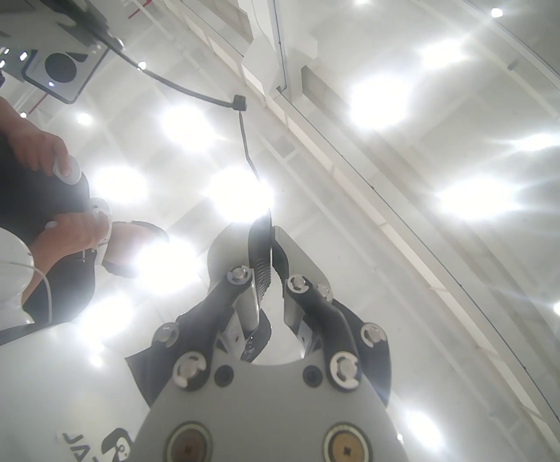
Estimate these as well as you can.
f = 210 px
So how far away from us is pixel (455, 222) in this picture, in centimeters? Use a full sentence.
The camera is separated from pixel (455, 222) by 380.0 cm.
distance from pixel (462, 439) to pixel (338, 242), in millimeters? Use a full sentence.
From pixel (462, 439) to pixel (338, 242) it is 3869 mm.
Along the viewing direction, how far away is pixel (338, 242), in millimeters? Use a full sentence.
The distance between the lens and pixel (338, 242) is 4390 mm.
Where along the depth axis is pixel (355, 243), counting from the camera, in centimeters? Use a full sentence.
Measured from the camera, pixel (355, 243) is 435.9 cm away.
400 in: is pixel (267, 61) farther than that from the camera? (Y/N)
N
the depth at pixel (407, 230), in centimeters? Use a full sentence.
The estimated depth of pixel (407, 230) from the camera is 404.0 cm.
